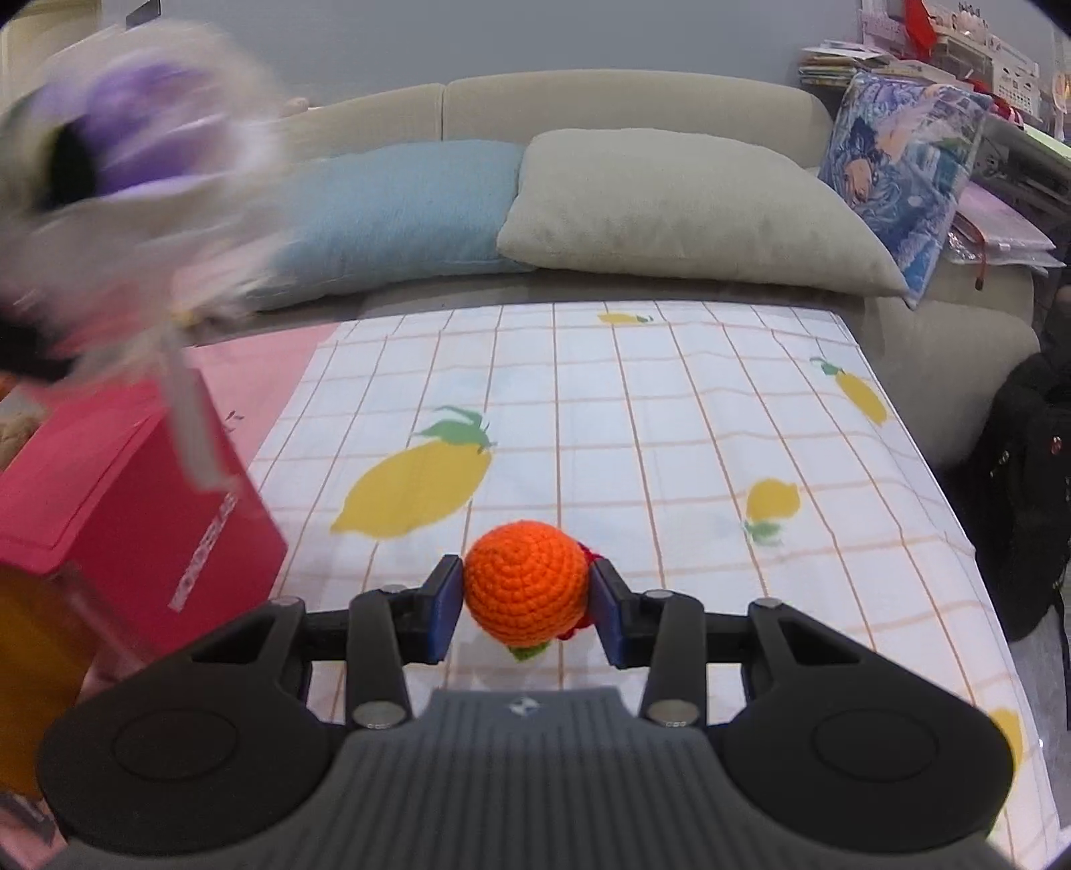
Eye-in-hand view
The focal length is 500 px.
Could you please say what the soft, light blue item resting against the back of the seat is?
A cushion
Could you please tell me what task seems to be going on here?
The gripper is holding a round crocheted item above a table.
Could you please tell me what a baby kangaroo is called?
A joey
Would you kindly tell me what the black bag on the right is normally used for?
It is normally used for carrying belongings.
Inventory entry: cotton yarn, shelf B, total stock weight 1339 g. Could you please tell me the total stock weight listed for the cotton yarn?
1339 g
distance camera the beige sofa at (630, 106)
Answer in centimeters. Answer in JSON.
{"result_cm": 93.4}
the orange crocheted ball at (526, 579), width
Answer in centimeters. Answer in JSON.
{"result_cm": 3.9}
